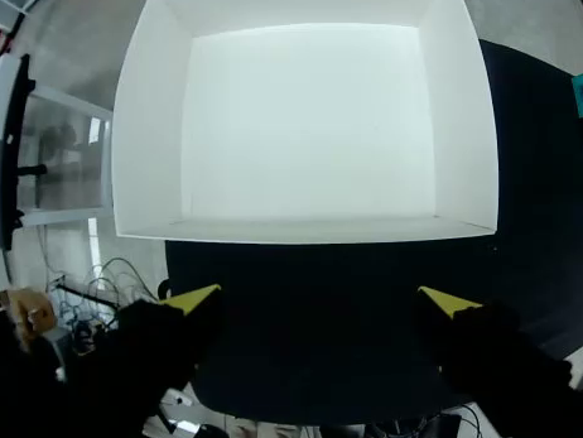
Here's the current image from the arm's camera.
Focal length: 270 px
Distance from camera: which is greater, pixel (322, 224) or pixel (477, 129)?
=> Pixel (322, 224), by depth.
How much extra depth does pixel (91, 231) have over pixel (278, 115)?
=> Depth difference is 96.2 cm.
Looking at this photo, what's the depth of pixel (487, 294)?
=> About 33.6 cm.
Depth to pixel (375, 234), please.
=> Around 23.6 cm.
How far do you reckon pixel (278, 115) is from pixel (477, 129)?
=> Roughly 25.1 cm.
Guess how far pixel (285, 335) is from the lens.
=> Pixel (285, 335) sits about 37.6 cm away.
